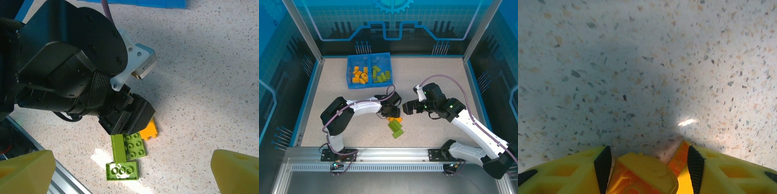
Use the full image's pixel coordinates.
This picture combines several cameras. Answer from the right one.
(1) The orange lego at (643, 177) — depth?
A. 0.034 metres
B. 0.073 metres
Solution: B
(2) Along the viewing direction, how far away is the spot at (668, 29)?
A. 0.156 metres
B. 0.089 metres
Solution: B
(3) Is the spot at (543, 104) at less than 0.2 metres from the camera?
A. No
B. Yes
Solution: B
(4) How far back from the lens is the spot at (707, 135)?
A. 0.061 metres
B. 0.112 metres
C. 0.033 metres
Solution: B
